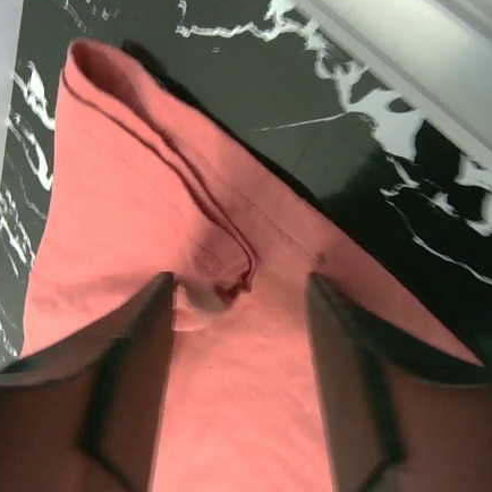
Question: What's the distance from the claw tips to the red cloth located at (x=158, y=192)?
A: 2.6 cm
B: 3.9 cm
C: 1.7 cm
D: 5.7 cm
Answer: D

